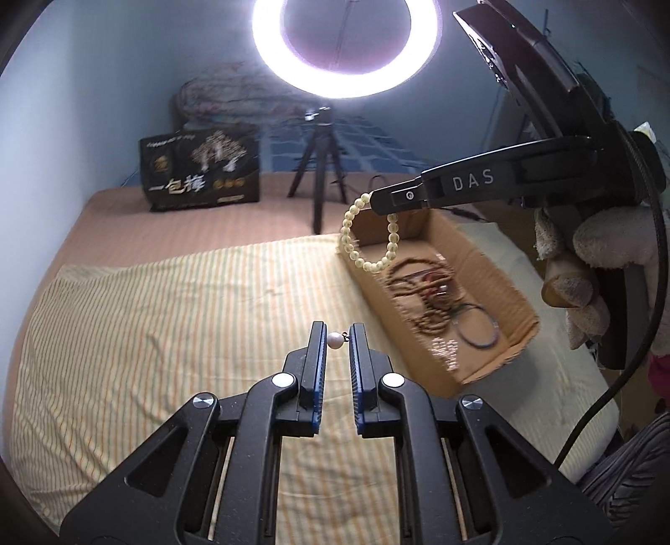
How far is the surface at x=491, y=206 located from the surface at x=152, y=283, in inches? Answer in JSON.
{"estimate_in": 69.2}
Is the surface at x=399, y=126 farther from the camera than the surface at x=152, y=283, or is it the other way around? Answer in JSON.
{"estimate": "surface at x=399, y=126"}
How far apart, point to point, are the surface at x=435, y=377 and the surface at x=399, y=126, in inches? Answer in JSON.
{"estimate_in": 70.1}
Determine the distance from the surface at x=411, y=448 to the surface at x=400, y=112. Measure in inches. Answer in JSON.
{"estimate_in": 73.5}
